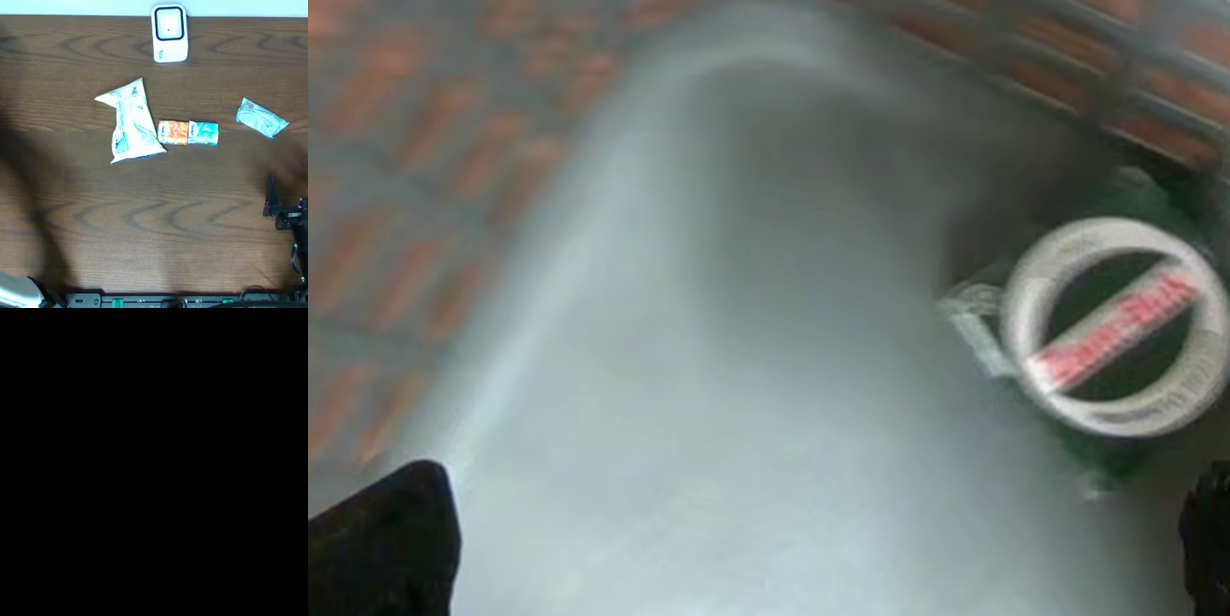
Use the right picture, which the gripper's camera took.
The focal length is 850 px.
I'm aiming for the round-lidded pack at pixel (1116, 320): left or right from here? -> right
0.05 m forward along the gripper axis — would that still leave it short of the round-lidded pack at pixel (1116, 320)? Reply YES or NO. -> YES
